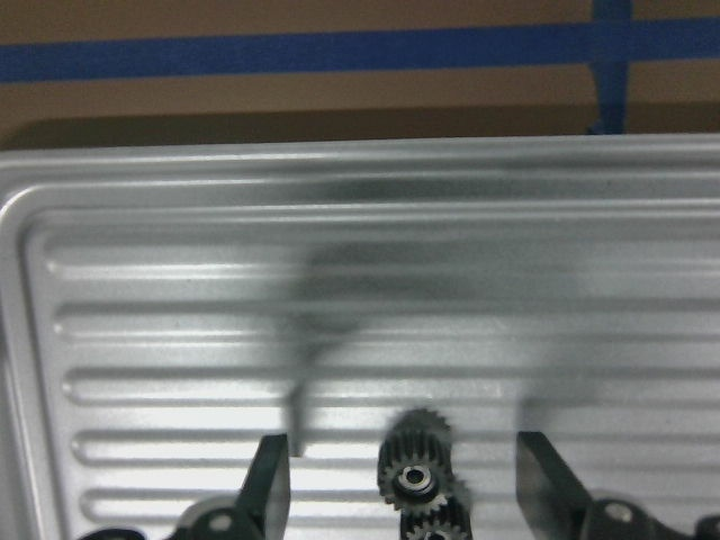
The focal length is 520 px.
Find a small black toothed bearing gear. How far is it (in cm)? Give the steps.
Location: (413, 461)
Endpoints: (415, 429), (415, 514)
Size in pixels = 514 - 429 = 85 px
Physical size ~ 2.3 cm
Distance = focal length * physical size / size in pixels = 520 * 2.3 / 85 = 14.1 cm
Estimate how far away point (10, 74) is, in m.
0.14
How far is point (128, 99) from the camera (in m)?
0.14
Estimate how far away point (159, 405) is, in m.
0.16
